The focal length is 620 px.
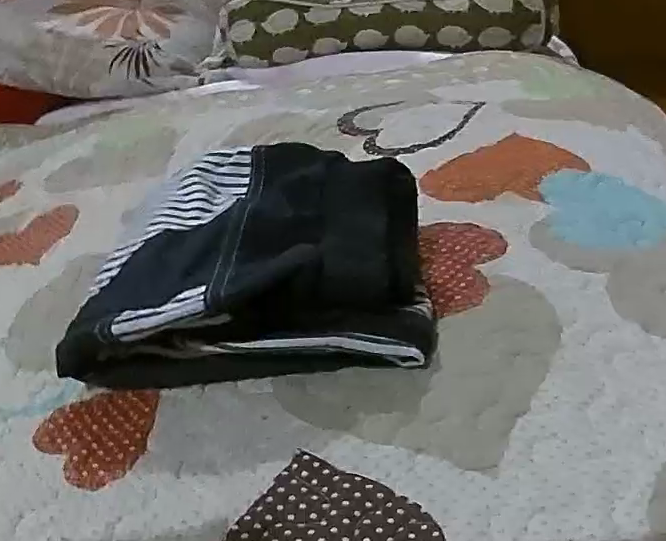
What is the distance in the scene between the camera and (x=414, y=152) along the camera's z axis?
0.448 metres

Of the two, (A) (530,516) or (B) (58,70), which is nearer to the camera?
(A) (530,516)

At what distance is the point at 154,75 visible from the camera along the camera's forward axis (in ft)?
2.431

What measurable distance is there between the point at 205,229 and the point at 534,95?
0.380 metres

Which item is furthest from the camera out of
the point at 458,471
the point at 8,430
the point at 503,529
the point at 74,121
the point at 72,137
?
the point at 74,121

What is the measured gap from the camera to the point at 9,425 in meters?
0.257

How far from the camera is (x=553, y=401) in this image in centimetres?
23.1

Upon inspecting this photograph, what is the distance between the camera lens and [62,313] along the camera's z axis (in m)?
0.334

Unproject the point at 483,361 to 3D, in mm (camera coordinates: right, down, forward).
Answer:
(64, 37, 254)

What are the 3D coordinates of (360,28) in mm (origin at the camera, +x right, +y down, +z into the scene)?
(39, -302, 722)

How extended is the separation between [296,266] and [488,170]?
0.687 ft

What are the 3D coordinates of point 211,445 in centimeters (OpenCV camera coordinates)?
(-4.8, 6.9, 23.3)

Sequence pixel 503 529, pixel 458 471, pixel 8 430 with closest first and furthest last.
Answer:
pixel 503 529 → pixel 458 471 → pixel 8 430

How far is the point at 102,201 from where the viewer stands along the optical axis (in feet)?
1.534

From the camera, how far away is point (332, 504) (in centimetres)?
20.2

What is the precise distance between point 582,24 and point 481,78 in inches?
92.36

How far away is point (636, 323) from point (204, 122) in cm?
44.2

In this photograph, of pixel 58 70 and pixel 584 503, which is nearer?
pixel 584 503

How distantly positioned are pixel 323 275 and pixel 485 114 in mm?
309

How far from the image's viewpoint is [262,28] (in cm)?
72.9

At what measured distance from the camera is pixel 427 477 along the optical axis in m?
0.207

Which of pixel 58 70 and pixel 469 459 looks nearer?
pixel 469 459
